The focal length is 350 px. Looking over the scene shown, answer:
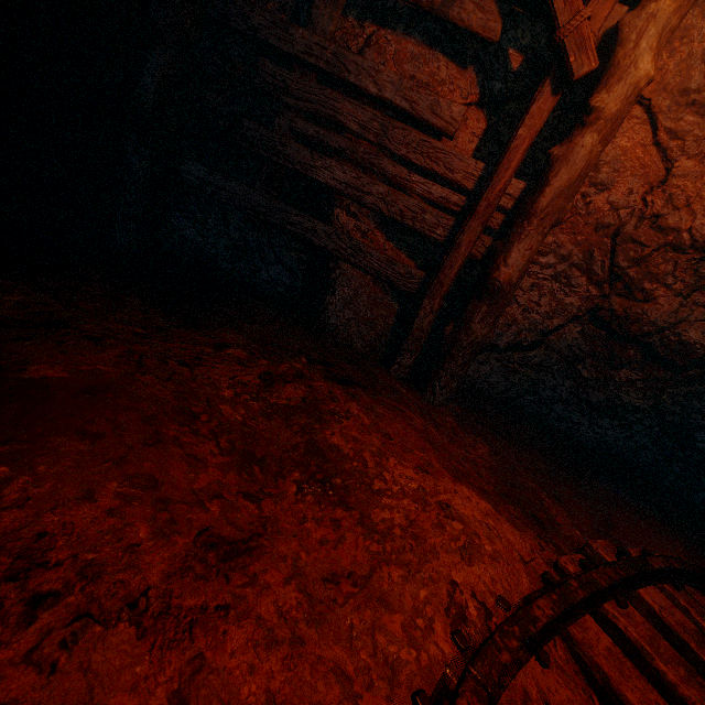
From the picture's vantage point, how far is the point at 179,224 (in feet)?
13.3

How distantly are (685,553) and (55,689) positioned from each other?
12.4 feet

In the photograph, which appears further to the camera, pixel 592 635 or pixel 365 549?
pixel 592 635

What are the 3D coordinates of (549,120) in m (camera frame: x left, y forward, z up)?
(-1.80, 3.23, 2.13)

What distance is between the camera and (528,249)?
2.91 metres

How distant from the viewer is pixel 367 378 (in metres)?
3.04

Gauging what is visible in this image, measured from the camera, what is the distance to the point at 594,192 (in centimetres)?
336

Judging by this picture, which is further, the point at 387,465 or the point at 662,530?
the point at 662,530

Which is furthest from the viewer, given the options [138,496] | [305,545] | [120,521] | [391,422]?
[391,422]

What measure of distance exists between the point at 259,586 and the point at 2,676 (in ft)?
1.89

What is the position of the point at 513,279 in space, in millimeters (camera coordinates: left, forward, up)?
(-1356, 2963, 616)

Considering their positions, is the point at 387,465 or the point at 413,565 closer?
the point at 413,565

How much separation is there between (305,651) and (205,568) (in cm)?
37

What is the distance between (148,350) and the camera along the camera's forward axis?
1923 millimetres

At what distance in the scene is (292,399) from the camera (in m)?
2.16

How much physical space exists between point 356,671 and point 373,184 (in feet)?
10.8

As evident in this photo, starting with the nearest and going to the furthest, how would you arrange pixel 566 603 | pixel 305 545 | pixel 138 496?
pixel 138 496, pixel 305 545, pixel 566 603

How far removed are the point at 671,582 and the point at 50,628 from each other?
10.1ft

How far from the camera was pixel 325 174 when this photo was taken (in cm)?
325

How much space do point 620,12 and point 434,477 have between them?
3599 mm

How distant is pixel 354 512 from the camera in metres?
1.54

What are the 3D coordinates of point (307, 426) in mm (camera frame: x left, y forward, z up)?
(251, 1983, -418)

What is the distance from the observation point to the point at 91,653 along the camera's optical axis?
773mm
